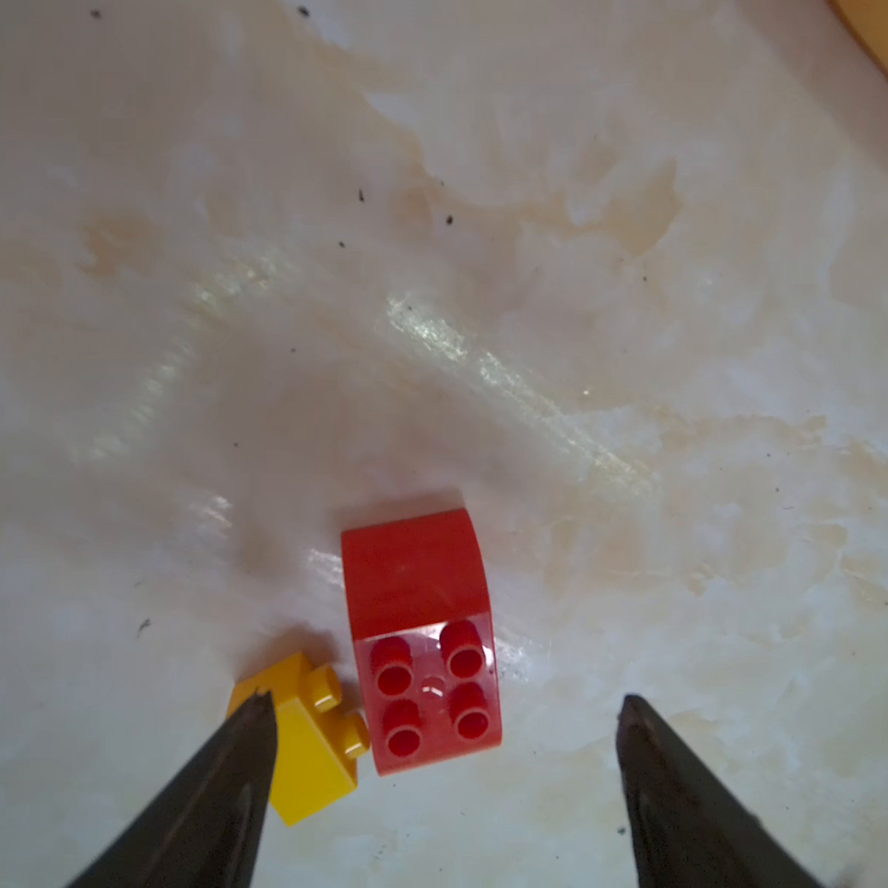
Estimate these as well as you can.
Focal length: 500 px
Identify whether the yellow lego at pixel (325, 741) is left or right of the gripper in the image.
left
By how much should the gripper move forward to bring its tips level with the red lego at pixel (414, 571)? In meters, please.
0.027 m
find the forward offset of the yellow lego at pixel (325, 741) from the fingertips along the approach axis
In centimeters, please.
1.4 cm
